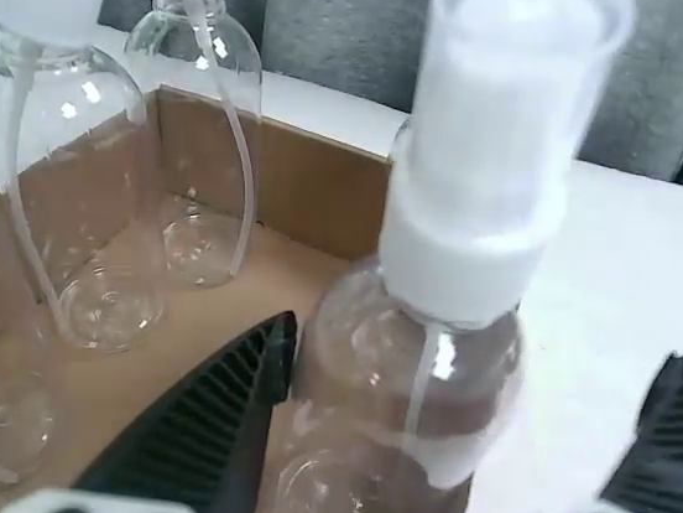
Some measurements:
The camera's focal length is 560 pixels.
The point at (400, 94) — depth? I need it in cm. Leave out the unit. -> 33.4
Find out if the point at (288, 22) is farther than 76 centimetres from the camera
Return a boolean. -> False
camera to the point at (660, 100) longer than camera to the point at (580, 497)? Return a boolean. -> True
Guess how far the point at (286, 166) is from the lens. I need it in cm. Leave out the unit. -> 22.6
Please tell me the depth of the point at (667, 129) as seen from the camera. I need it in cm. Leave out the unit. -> 30.1
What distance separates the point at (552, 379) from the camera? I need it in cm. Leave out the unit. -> 21.8
